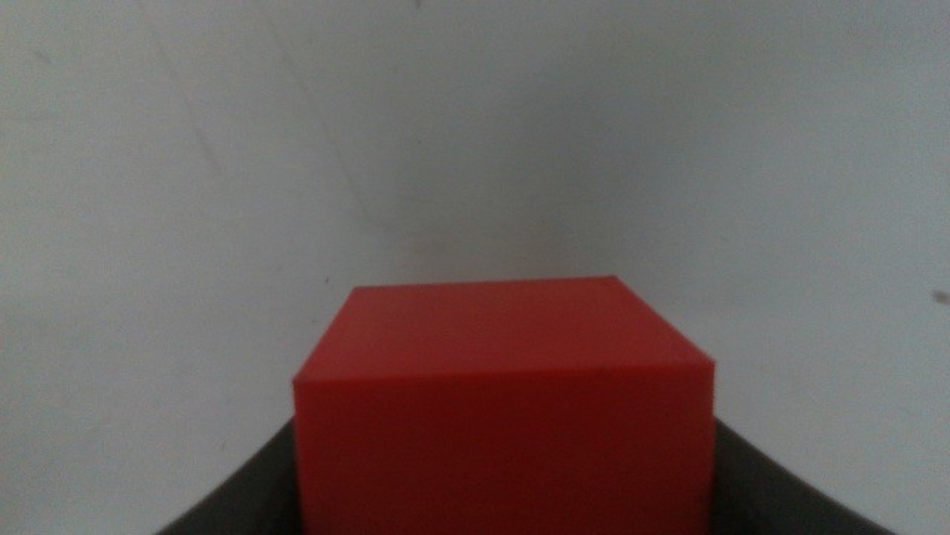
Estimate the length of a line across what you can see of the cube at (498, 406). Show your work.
Real span ≈ 5.6 cm
Endpoints: (294, 406), (713, 406)
Span in pixels = 713 - 294 = 419 px
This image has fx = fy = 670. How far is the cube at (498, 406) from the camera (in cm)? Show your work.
Depth = focal length * real span / span in pixels = 670 * 5.6 / 419 = 9.0 cm
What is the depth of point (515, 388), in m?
0.09
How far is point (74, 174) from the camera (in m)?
0.15
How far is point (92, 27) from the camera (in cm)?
15.2
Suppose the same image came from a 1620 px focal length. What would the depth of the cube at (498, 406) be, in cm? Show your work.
Depth = focal length * real span / span in pixels = 1620 * 5.6 / 419 = 21.7 cm
